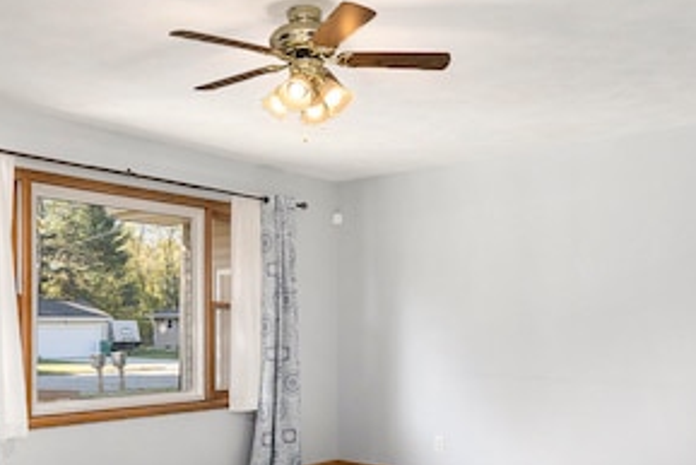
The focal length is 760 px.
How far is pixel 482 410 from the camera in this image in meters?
5.66

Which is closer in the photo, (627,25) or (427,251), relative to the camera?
(627,25)

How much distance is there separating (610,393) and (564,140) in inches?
68.4

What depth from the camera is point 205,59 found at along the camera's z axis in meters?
3.67

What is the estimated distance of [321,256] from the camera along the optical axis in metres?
6.48

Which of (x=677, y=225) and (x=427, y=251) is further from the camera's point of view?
(x=427, y=251)

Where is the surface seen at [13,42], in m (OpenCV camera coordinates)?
(-1.51, -0.84, 3.45)

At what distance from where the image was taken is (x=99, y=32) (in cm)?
335

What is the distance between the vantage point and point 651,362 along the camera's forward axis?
4967mm

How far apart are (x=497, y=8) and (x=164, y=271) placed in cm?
314

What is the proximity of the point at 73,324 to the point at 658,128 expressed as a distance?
3.94 meters

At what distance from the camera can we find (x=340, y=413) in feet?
21.2

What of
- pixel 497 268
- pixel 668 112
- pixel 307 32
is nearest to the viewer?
pixel 307 32

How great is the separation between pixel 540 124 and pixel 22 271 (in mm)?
3287

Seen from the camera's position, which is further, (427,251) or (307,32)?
(427,251)

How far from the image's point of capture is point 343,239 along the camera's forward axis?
664 cm

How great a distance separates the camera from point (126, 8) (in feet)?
10.2

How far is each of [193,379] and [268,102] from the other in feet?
9.44

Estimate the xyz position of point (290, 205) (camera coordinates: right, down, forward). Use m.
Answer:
(-0.47, -0.19, 6.02)

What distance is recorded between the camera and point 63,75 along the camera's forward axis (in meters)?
3.88

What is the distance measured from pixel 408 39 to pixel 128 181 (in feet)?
7.86

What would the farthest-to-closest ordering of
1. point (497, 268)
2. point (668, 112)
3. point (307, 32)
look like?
point (497, 268)
point (668, 112)
point (307, 32)

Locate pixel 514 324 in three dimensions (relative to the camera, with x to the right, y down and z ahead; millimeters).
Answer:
(1205, 687, 5596)
